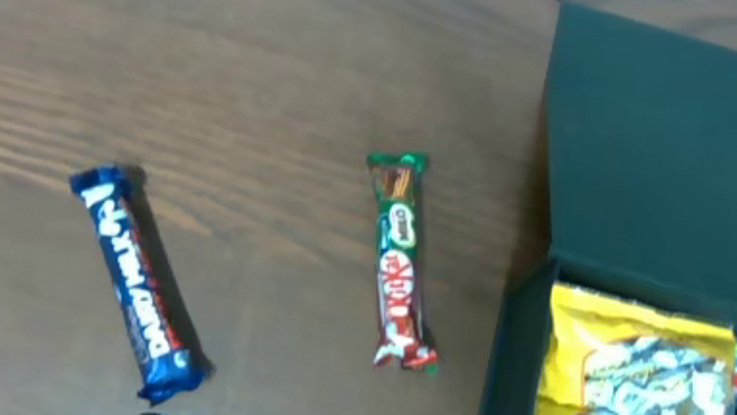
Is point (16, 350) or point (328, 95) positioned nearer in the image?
point (16, 350)

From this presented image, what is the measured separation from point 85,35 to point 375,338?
0.286 metres

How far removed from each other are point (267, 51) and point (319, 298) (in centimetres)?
18.1

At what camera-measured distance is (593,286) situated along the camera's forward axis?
0.332m

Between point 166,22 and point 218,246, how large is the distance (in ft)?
0.565

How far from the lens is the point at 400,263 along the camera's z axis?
0.365 m

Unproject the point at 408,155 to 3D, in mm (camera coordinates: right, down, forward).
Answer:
(25, -33, 399)

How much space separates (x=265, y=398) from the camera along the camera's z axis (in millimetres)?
355

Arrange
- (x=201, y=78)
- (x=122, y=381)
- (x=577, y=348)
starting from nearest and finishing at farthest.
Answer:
1. (x=577, y=348)
2. (x=122, y=381)
3. (x=201, y=78)

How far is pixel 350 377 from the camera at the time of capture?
1.193ft

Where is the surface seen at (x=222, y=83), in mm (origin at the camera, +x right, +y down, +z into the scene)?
(-99, -84, 429)

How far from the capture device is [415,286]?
362mm

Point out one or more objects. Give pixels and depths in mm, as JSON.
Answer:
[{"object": "green-red candy bar", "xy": [398, 257], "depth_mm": 367}, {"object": "container", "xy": [666, 209], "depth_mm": 366}, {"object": "blue candy bar", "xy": [141, 282], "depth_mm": 345}]

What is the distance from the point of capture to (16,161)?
1.291 feet

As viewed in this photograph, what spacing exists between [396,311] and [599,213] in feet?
0.411

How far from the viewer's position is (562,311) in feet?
1.007

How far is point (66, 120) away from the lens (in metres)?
0.407

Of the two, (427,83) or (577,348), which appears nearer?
(577,348)
